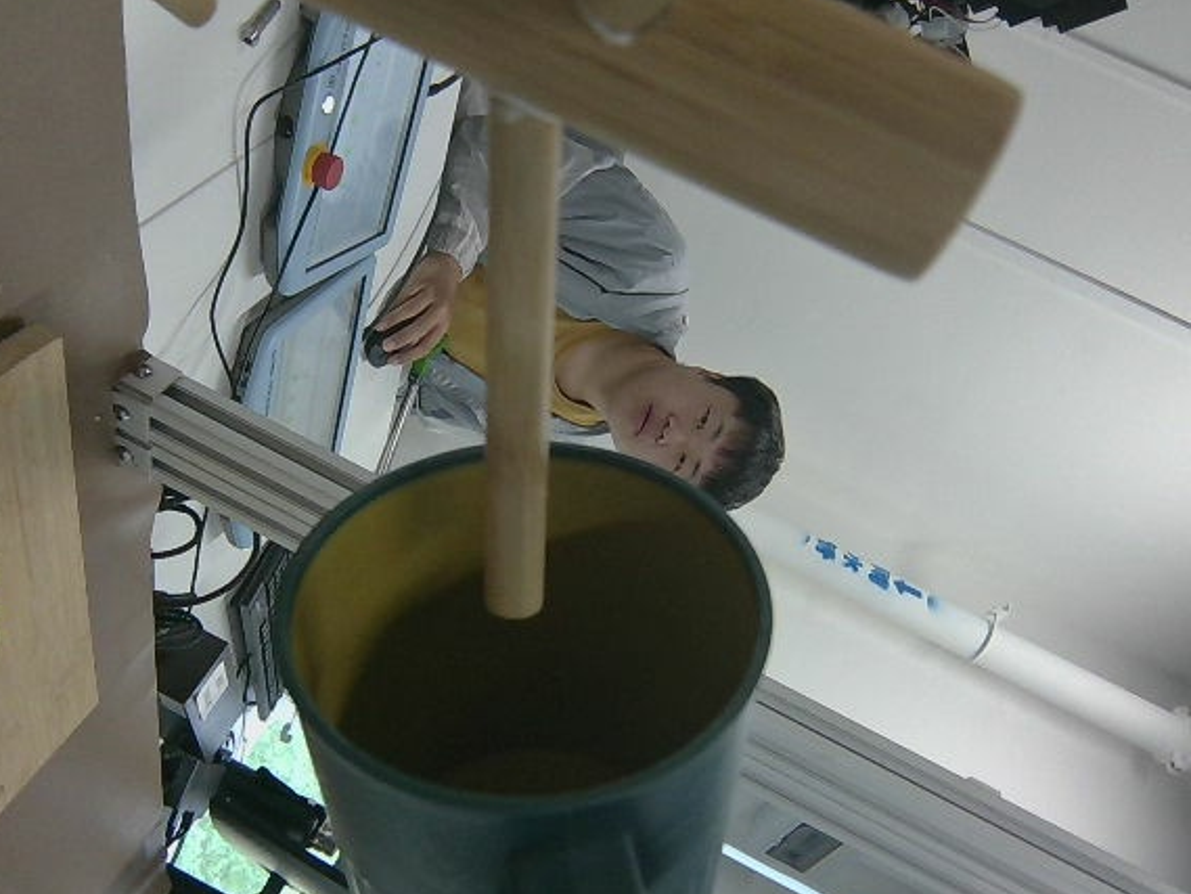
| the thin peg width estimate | 1.0 centimeters |
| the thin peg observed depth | 14.2 centimeters |
